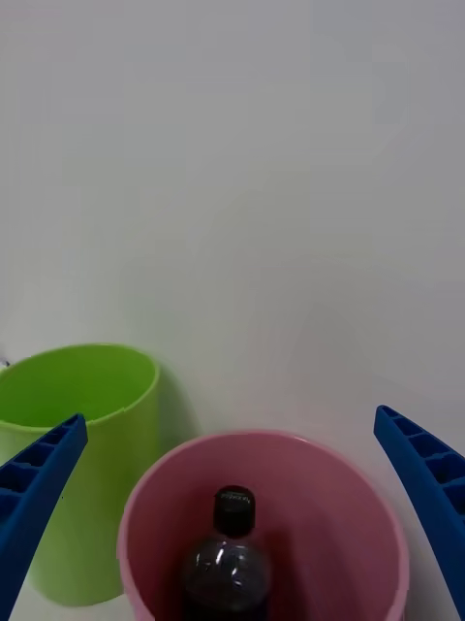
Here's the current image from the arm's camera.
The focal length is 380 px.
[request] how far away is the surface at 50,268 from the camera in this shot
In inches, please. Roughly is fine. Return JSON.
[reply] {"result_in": 22}
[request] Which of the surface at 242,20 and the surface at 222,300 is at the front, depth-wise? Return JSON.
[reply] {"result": "surface at 242,20"}
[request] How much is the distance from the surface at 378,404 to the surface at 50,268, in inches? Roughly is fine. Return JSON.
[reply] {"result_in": 20}
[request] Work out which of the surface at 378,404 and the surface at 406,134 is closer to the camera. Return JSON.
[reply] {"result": "surface at 406,134"}
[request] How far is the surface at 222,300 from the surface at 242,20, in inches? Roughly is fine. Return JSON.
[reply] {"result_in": 8}
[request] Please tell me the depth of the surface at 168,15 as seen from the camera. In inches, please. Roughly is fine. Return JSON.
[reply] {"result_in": 12}
